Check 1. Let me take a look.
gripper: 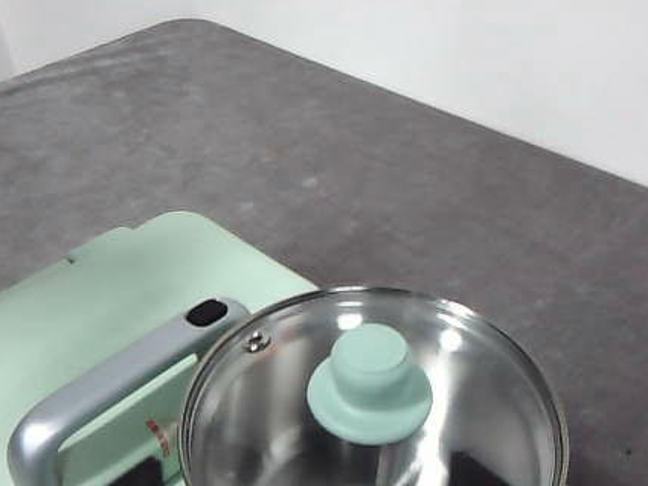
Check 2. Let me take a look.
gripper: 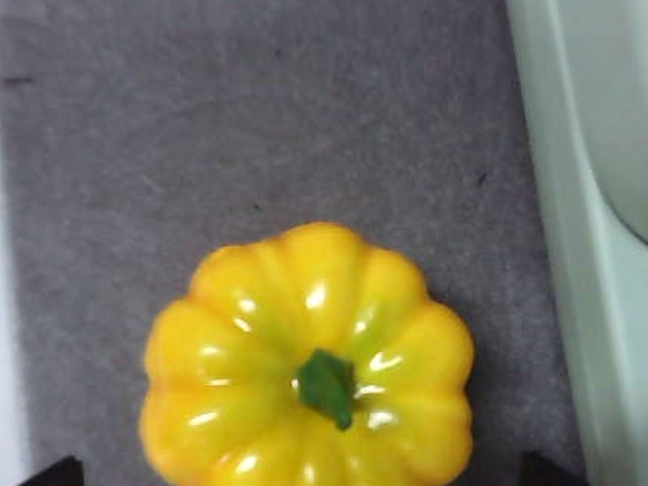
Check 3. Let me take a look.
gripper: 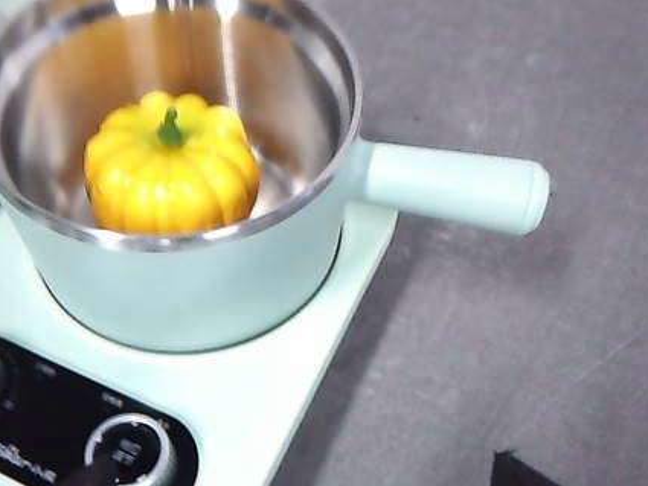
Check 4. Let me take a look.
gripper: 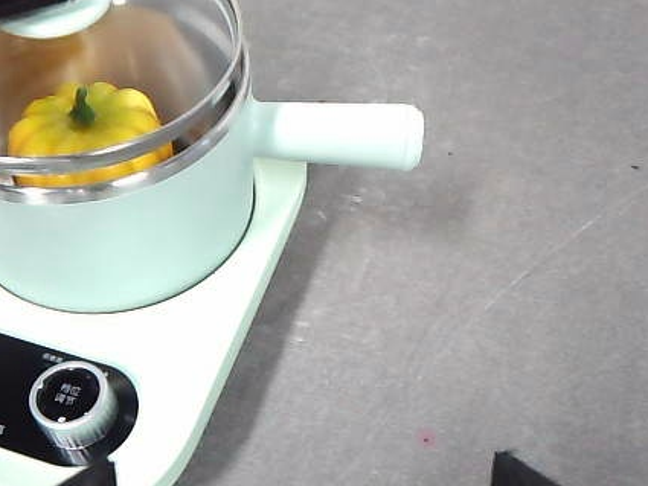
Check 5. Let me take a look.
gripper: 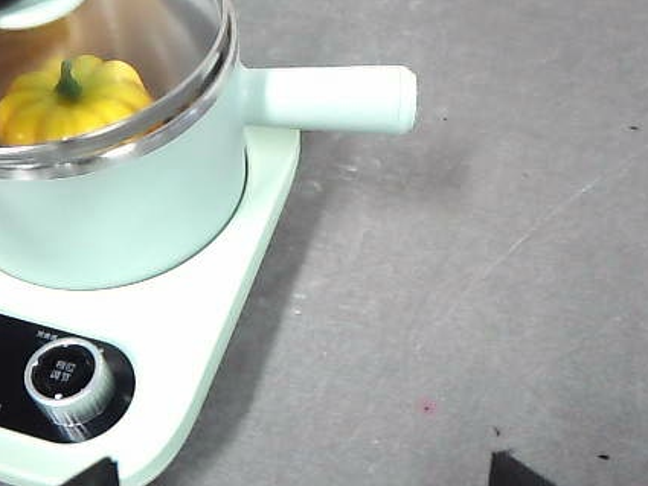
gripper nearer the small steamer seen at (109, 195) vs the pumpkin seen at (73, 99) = The small steamer.
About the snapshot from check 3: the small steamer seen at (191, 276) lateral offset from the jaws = Left by 4.3 centimeters.
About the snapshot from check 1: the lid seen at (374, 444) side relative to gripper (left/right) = Right.
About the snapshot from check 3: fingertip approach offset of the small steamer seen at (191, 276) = 14.4 centimeters.
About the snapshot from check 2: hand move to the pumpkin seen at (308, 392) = Right by 0.1 centimeters, up by 0.4 centimeters and forward by 2.6 centimeters.
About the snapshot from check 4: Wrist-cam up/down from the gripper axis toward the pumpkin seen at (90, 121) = Up.
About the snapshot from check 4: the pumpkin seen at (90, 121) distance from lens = 33.7 centimeters.
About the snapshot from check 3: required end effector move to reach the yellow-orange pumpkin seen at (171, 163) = Left by 5.8 centimeters, up by 2.4 centimeters and forward by 20.1 centimeters.
